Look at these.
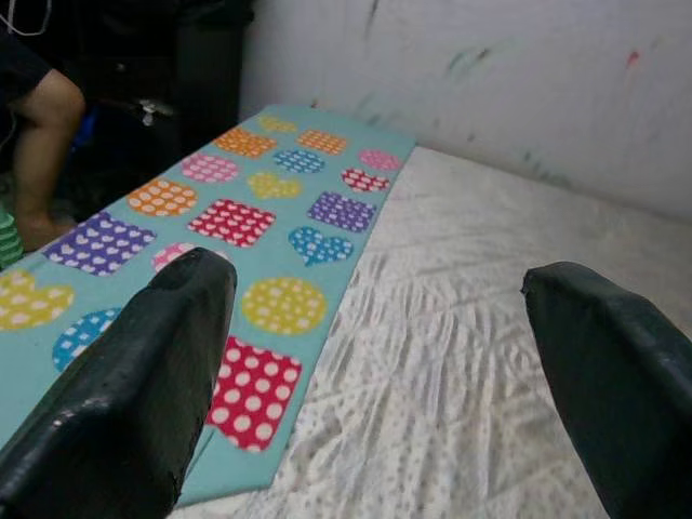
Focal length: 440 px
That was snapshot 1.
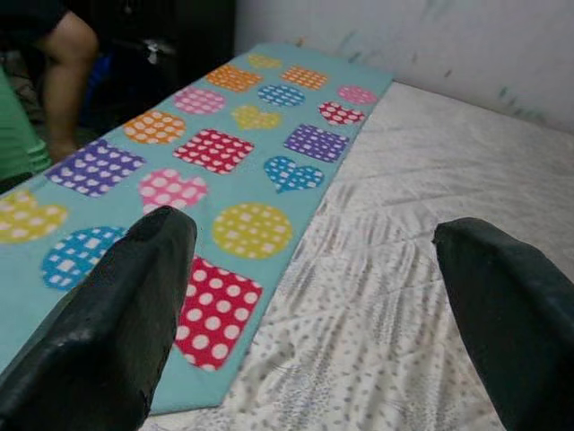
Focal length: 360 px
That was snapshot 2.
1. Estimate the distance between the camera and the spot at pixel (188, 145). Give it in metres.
0.776 m.
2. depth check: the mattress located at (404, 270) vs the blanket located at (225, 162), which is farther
The blanket.
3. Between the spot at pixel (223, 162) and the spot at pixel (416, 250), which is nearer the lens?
The spot at pixel (416, 250).
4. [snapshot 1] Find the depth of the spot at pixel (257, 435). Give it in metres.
0.505 m.
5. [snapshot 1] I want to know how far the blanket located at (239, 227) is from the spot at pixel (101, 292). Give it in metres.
0.272 m.
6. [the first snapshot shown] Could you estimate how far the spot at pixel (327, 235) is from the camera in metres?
0.876 m.
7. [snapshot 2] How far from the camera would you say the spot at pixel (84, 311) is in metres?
0.057 m.
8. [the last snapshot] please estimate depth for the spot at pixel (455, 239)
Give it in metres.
0.094 m.
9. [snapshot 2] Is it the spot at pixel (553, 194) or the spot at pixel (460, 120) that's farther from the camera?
The spot at pixel (460, 120).
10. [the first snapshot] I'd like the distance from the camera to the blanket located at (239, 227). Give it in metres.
0.838 m.
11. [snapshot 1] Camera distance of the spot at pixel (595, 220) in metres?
1.208 m.
